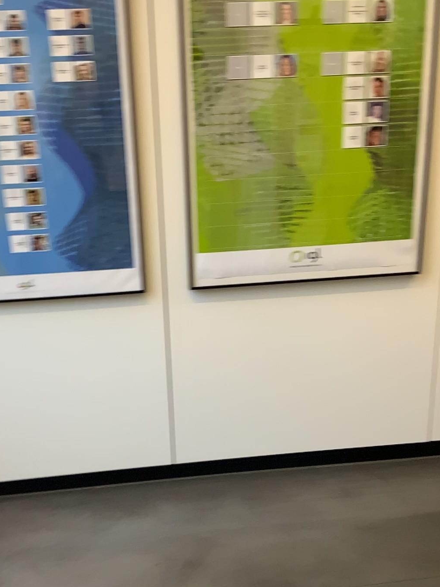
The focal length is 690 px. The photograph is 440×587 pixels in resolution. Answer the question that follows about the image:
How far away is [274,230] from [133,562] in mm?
1323

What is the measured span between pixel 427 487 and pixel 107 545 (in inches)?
51.3

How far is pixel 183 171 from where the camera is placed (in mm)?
2589

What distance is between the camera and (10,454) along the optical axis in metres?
2.79

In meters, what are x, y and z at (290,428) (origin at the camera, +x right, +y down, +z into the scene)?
(0.30, 0.58, 2.95)

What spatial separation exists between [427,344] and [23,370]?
1658 millimetres

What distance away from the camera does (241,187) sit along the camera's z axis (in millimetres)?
2621

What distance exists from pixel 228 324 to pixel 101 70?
1059 millimetres

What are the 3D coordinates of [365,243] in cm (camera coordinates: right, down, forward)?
(57, -19, 275)

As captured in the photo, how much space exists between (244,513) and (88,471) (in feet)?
2.26

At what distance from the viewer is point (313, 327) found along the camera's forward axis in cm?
284

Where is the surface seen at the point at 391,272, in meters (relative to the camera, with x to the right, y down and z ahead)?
(0.68, -0.08, 2.80)

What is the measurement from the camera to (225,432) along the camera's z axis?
292 cm

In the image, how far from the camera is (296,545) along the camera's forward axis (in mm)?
2465

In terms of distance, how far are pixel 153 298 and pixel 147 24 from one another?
3.22 feet

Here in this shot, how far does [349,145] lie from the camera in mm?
2630

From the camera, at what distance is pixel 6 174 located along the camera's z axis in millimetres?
2473

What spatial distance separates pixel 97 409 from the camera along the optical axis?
9.17 ft
